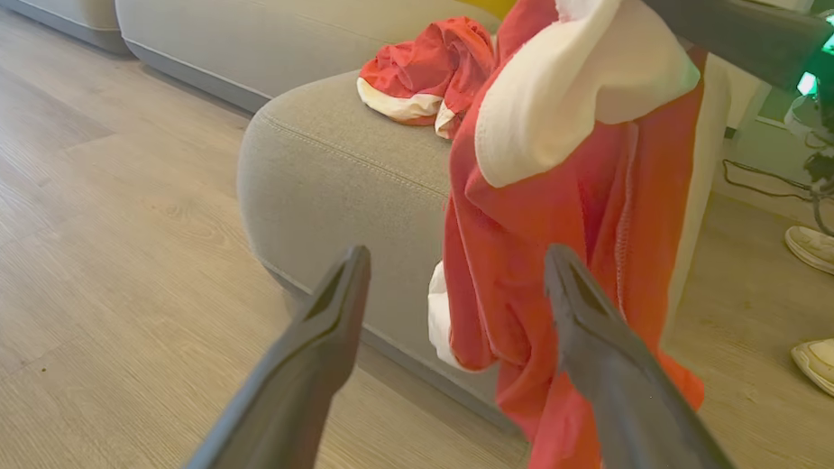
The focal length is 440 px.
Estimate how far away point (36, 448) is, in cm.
50.4
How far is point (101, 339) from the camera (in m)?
0.64
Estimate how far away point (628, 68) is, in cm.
15.8
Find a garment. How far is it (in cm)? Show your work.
Position in the image: (423, 77)
Edges: (397, 120), (458, 17)
Apparent size = √((458 − 397)² + (120 − 17)²) = 120 px
Real size ≈ 13.8 cm
Distance = focal length × real size ÷ apparent size = 440 × 13.8 ÷ 120 = 50.6 cm
